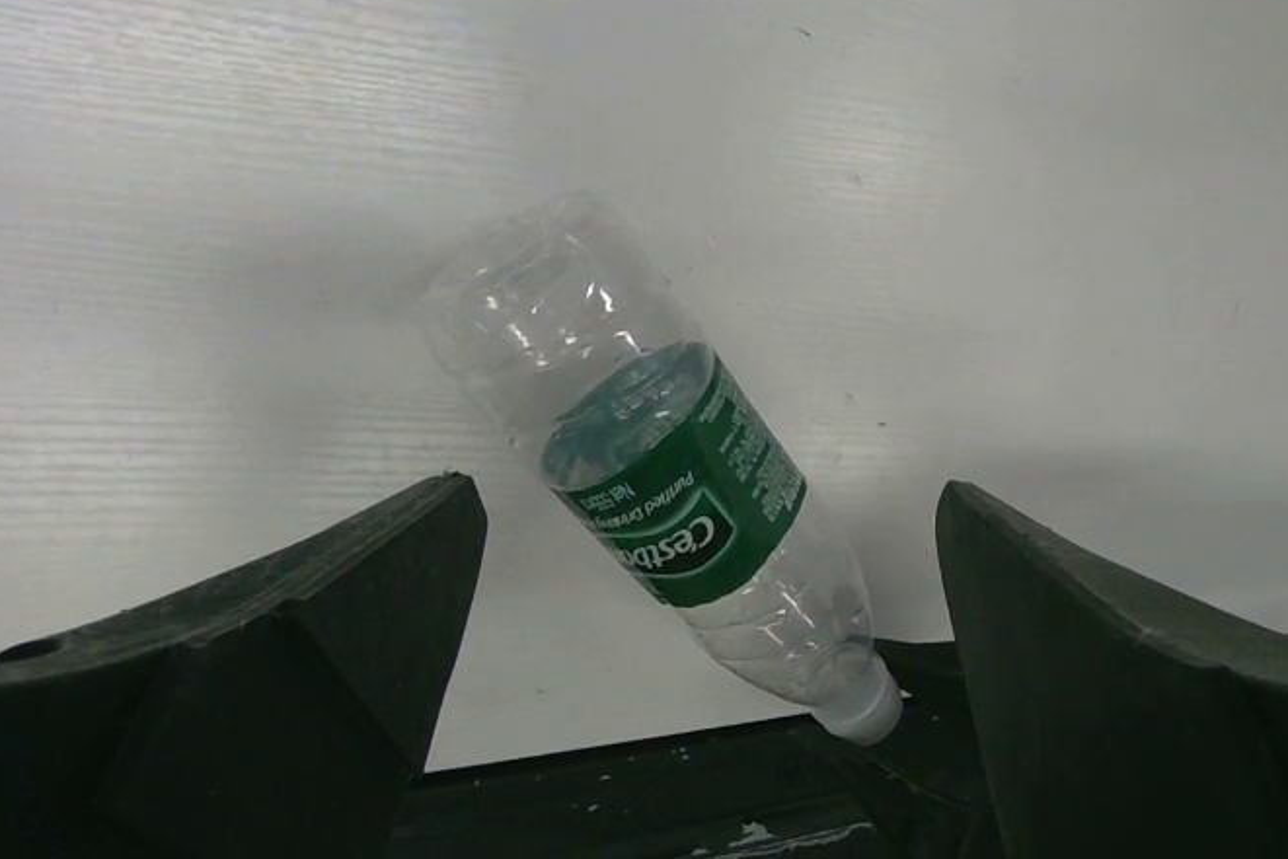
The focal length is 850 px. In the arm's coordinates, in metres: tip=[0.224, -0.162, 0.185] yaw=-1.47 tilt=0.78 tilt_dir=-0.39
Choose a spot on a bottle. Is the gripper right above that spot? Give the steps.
Bottle: at (632, 435)
Spot straight below the gripper: (519, 348)
Error right in the image ≈ 0.014 m
Error up in the image ≈ -0.011 m
Image right, in the arm's axes = (cos(yaw), sin(yaw)) = (cos(-1.47), sin(-1.47)) = (0.101, -0.995)
Image up, in the arm's axes = (-sin(yaw), cos(yaw)) = (0.995, 0.101)
Move = error right · image right + error up · image up = 0.014 · (0.101, -0.995) + (-0.011) · (0.995, 0.101) = (-0.010, -0.015) m
Target = tip + move = (0.224, -0.162) + (-0.010, -0.015) = (0.214, -0.177) m
Length of the move = √((-0.010)² + (-0.015)²) = 0.018 m
Lined up (within 0.02 m)? 0.018 < 0.02, so yes
